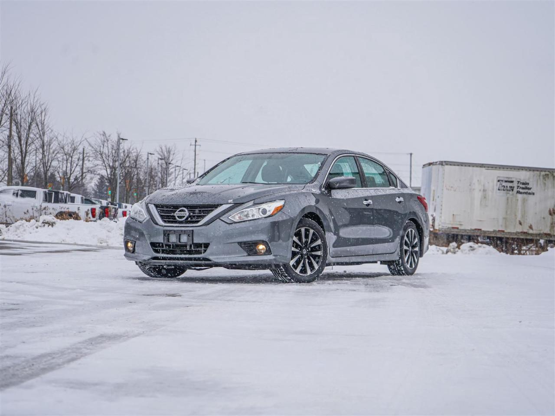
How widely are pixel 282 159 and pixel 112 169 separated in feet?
200

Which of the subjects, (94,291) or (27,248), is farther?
(27,248)

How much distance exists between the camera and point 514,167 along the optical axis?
94.8ft

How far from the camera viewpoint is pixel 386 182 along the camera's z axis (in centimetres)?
1073

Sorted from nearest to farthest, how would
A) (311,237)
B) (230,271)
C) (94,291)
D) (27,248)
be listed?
(94,291), (311,237), (230,271), (27,248)

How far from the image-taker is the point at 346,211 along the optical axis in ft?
30.5

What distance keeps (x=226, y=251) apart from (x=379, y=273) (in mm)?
3868

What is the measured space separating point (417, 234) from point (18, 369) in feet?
27.3

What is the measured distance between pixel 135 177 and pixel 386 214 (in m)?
68.3

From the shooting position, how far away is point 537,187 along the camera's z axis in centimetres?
2902

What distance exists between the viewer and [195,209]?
827cm

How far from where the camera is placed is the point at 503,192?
28719mm

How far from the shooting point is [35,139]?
4269 centimetres

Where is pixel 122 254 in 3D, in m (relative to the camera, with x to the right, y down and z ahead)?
(-2.77, 0.82, 13.45)

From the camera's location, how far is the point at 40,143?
152 ft

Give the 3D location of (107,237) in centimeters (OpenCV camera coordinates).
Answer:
(-427, 73, 1894)

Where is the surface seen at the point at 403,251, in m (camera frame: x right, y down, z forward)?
(1.76, 0.61, 10.58)

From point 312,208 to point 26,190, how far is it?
2135 cm

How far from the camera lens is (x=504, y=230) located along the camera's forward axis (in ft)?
94.1

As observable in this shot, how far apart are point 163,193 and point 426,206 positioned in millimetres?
4441

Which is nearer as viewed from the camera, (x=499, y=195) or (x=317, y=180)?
(x=317, y=180)

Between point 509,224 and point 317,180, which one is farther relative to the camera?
point 509,224

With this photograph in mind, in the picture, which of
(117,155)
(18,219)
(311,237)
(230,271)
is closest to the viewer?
(311,237)
